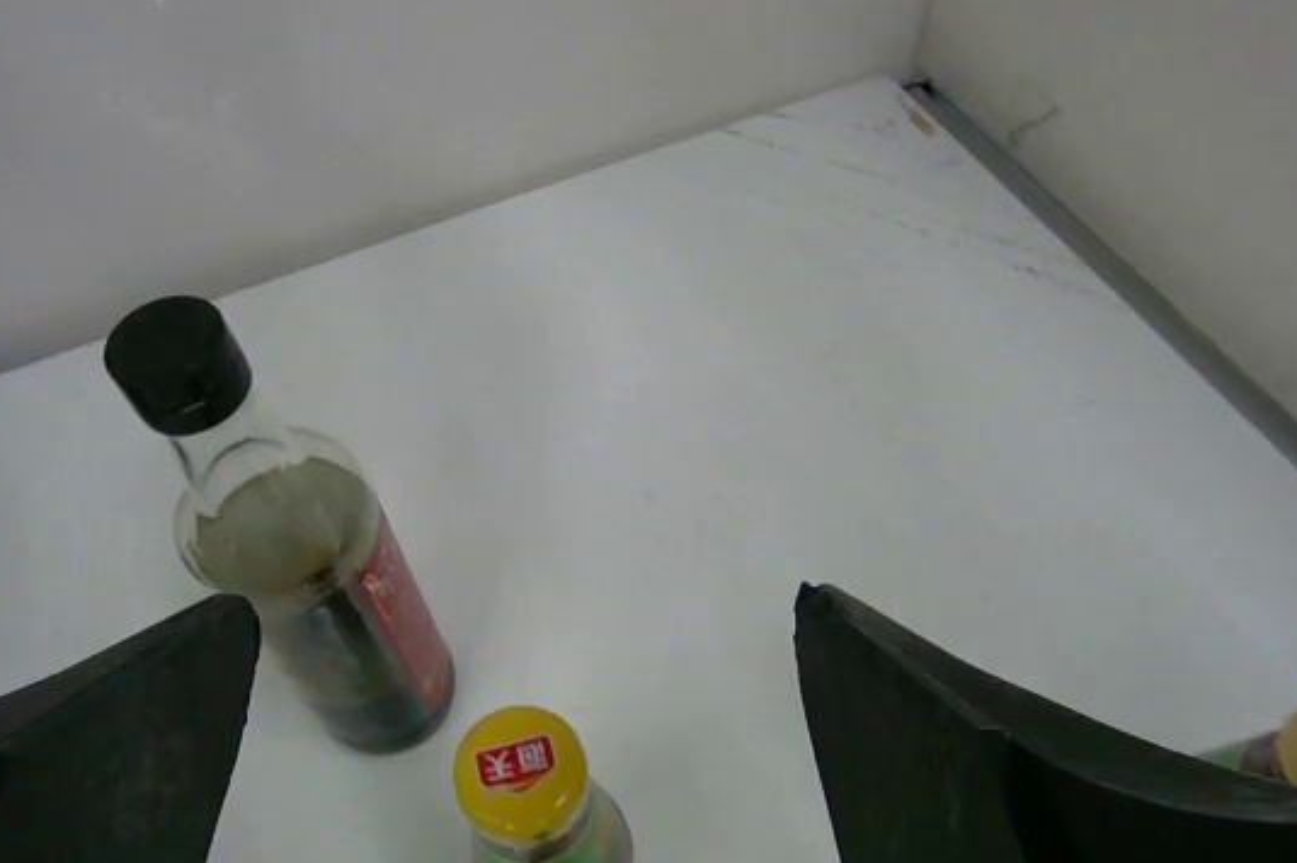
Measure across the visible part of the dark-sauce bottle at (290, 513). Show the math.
Actual size ~ 6.1 cm
Edges: (209, 586), (352, 459)
Size in the image = sqrt((352 - 209)**2 + (586 - 459)**2) = 191 px
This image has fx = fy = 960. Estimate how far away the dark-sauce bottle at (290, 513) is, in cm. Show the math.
Depth = focal length * actual size / size in the image = 960 * 6.1 / 191 = 30.7 cm
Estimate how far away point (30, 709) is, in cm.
9.6
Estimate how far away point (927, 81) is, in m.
0.655
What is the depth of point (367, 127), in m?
0.557
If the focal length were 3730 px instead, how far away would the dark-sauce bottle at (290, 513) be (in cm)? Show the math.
Depth = focal length * actual size / size in the image = 3730 * 6.1 / 191 = 119.1 cm
